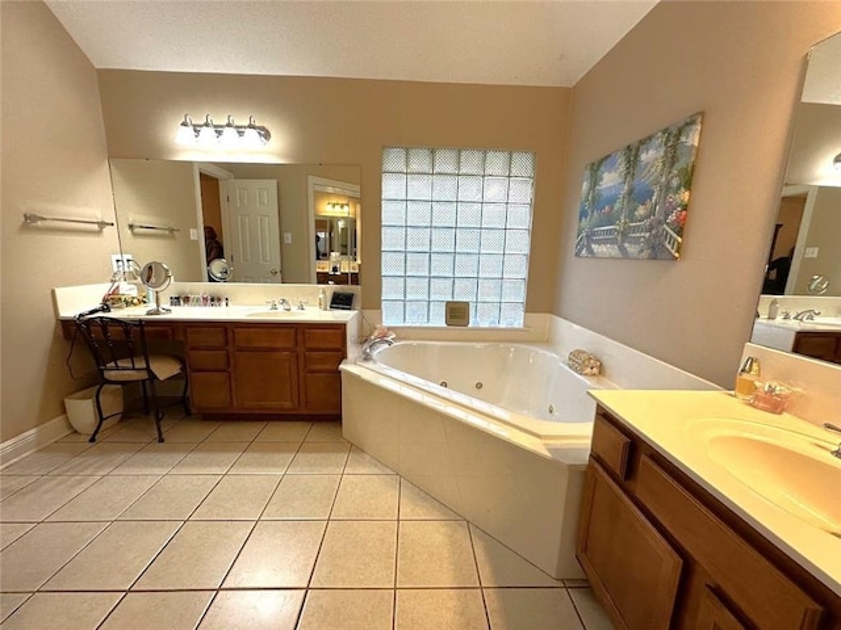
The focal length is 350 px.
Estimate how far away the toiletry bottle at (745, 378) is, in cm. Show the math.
Edge pixels: (753, 356), (742, 399)
Physical size: about 15.0 cm
Size in the image = sqrt((753 - 742)^2 + (399 - 356)^2) = 44 px
Distance = focal length * physical size / size in the image = 350 * 15.0 / 44 = 119.3 cm
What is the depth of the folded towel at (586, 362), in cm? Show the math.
Edge pixels: (567, 356), (601, 369)
Physical size: about 22.5 cm
Size in the image = sqrt((601 - 567)^2 + (369 - 356)^2) = 36 px
Distance = focal length * physical size / size in the image = 350 * 22.5 / 36 = 218.8 cm
